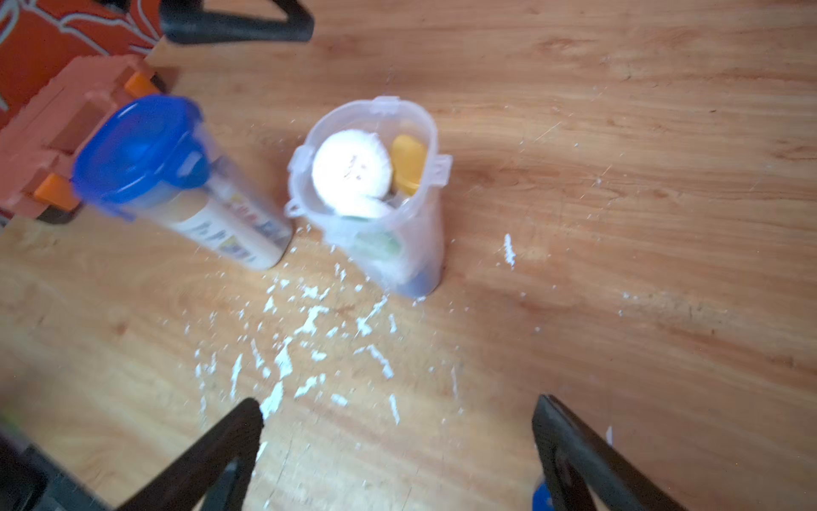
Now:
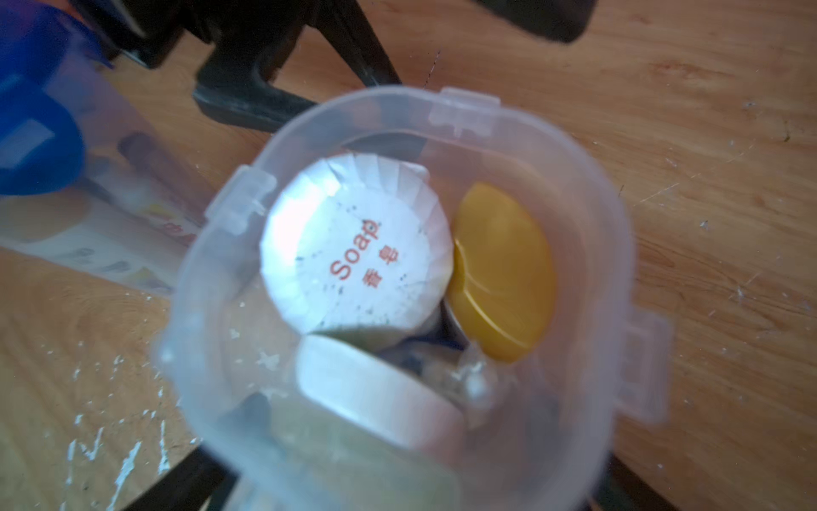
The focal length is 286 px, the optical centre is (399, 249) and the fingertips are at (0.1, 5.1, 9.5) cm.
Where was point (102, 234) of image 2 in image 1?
[214, 213]
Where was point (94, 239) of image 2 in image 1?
[211, 216]
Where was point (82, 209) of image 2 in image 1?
[204, 200]
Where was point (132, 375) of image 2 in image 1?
[225, 320]
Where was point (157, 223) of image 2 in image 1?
[235, 207]
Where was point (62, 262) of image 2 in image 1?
[191, 235]
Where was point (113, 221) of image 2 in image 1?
[216, 206]
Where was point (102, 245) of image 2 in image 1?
[214, 220]
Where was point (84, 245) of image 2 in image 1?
[207, 219]
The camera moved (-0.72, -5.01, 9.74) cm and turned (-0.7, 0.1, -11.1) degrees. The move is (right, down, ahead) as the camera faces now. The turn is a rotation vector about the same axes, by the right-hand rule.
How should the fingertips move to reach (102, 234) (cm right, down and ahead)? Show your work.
In image 1: (214, 213)
Lens distortion: small
Without the rotation = (214, 213) rotated by (0.7, -0.1, 11.1) degrees = (224, 174)
Disparity in x = 224 - 102 = 122 px
Pixels from centre = 224 - 399 = -175 px
Depth = (focal length * move right - pixels from centre * move ahead) / disparity = (286 * (-0.72) - (-175) * 9.74) / 122 = (-205.92 - (-1704.5)) / 122 = 1498.58 / 122 = 12.3 cm
Right of the camera = (x - centre x) * depth / focal length = (102 - 399) * 12.3 / 286 = -12.8 cm
Down from the camera = (y - centre y) * depth / focal length = (234 - 249) * 12.3 / 286 = -0.6 cm
Offset = (right, down, depth) - fingertips = (-12.8, -0.6, 12.3) - (0.1, 5.1, 9.5) = (-12.9, -5.7, 2.8) cm
Between the fingers? no
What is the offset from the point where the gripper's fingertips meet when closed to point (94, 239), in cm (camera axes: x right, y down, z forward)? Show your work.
In image 1: (211, 216)
Lens distortion: small
Without the rotation = (211, 216) rotated by (0.7, -0.1, 11.1) degrees = (220, 177)
Disparity in x = 220 - 94 = 126 px
Pixels from centre = 220 - 399 = -179 px
Depth = (focal length * move right - pixels from centre * move ahead) / disparity = (286 * (-0.72) - (-179) * 9.74) / 126 = (-205.92 - (-1743.46)) / 126 = 1537.54 / 126 = 12.2 cm
Right of the camera = (x - centre x) * depth / focal length = (94 - 399) * 12.2 / 286 = -13.0 cm
Down from the camera = (y - centre y) * depth / focal length = (239 - 249) * 12.2 / 286 = -0.4 cm
Offset = (right, down, depth) - fingertips = (-13.0, -0.4, 12.2) - (0.1, 5.1, 9.5) = (-13.1, -5.5, 2.7) cm
Between the fingers? no
